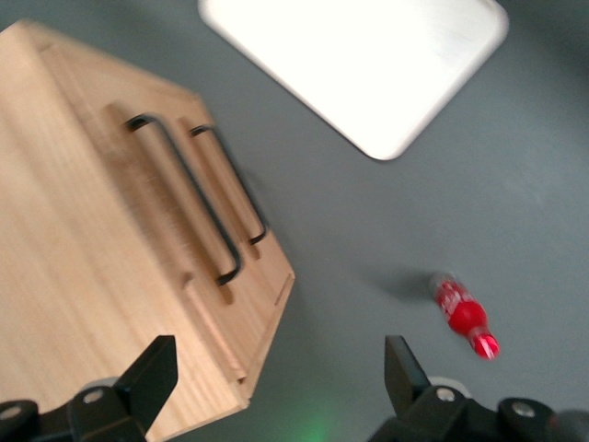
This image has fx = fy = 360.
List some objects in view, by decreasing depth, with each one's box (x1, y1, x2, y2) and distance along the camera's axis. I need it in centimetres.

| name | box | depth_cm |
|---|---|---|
| white rectangular tray | [199, 0, 507, 160] | 54.0 |
| red bottle | [431, 273, 500, 360] | 47.2 |
| wooden cabinet | [0, 22, 294, 438] | 26.5 |

